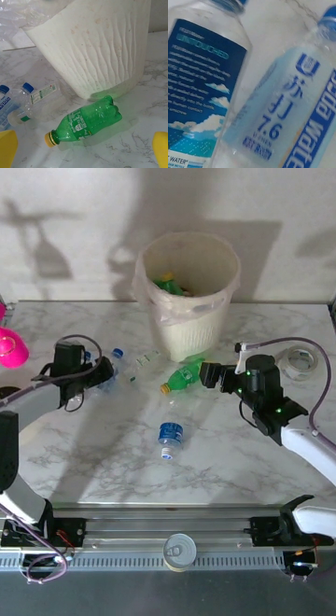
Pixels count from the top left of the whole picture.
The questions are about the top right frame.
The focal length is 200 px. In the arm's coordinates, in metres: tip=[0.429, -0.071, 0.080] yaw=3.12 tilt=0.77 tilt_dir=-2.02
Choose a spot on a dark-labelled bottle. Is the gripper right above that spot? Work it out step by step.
Dark-labelled bottle: at (186, 93)
Spot straight below the gripper: (257, 138)
Offset right in the picture: about -0.038 m
Offset up in the picture: about 0.023 m
Picture right, in the arm's axes = (cos(yaw), sin(yaw)) = (cos(3.12), sin(3.12)) = (-1.000, 0.022)
Picture up, in the arm's axes = (-sin(yaw), cos(yaw)) = (-0.022, -1.000)
Move = offset right * picture right + offset up * picture up = -0.038 * (-1.000, 0.022) + 0.023 * (-0.022, -1.000) = (0.037, -0.024) m
Target = tip + move = (0.429, -0.071) + (0.037, -0.024) = (0.466, -0.095) m
Distance to move = sqrt(0.037^2 + (-0.024)^2) = 0.044 m
Lined up (within 0.02 m)? 0.044 >= 0.02, so no
